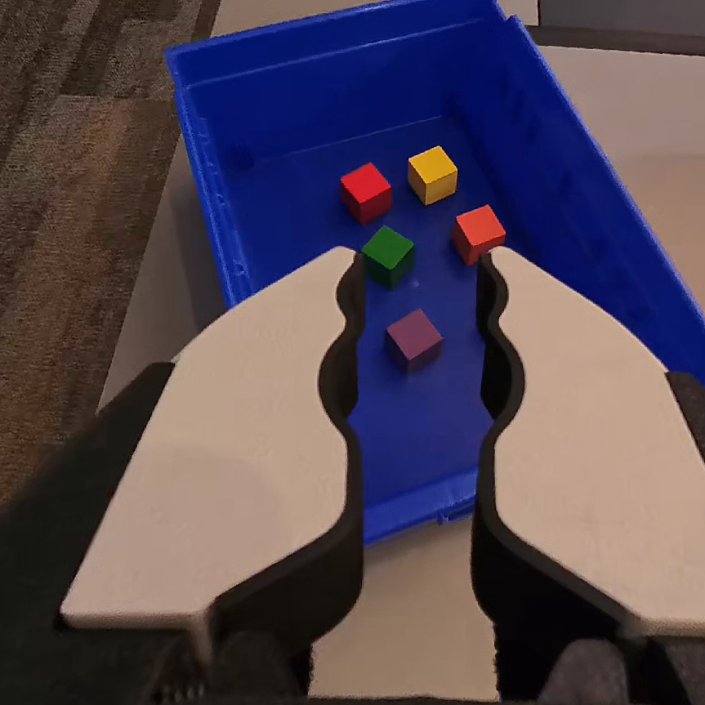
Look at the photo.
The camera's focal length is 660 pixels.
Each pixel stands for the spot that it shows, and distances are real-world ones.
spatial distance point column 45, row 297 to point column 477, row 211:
1.09 m
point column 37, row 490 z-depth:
0.08 m
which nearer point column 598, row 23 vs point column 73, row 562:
point column 73, row 562
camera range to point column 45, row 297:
1.29 m
